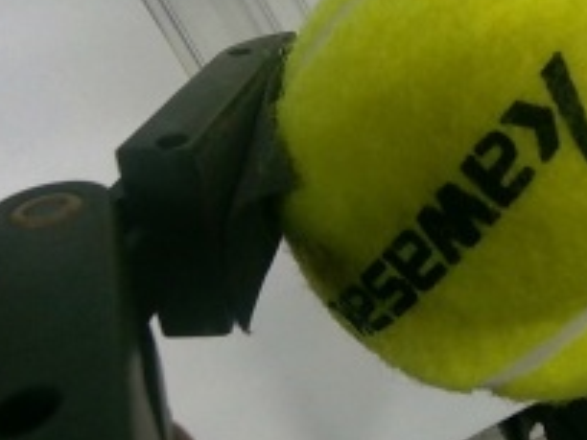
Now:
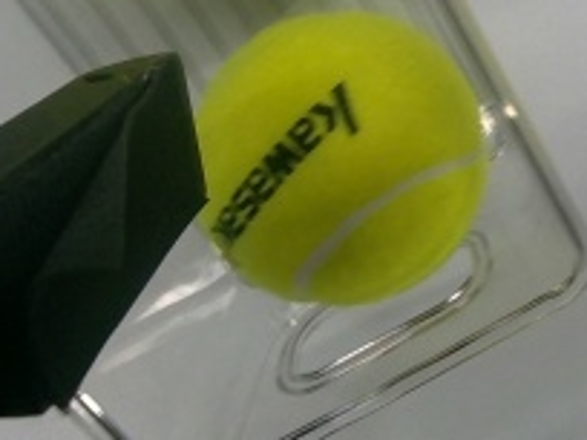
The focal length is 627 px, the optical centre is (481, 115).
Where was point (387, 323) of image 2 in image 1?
hidden
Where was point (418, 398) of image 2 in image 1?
hidden
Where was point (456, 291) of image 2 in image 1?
hidden
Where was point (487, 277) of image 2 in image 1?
hidden
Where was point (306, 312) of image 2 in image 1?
hidden
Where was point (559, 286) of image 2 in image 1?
out of view
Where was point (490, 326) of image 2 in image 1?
hidden
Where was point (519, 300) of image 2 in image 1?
hidden
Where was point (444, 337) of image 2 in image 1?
hidden
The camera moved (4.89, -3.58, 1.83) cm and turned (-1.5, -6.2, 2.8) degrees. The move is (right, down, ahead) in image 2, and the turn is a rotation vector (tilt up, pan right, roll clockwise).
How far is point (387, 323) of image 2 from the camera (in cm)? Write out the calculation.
Match in image 1: hidden, so can't triangulate
Estimated depth ≈ 20.2 cm
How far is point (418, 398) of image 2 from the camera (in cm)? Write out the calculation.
Match in image 1: hidden, so can't triangulate
Estimated depth ≈ 21.2 cm
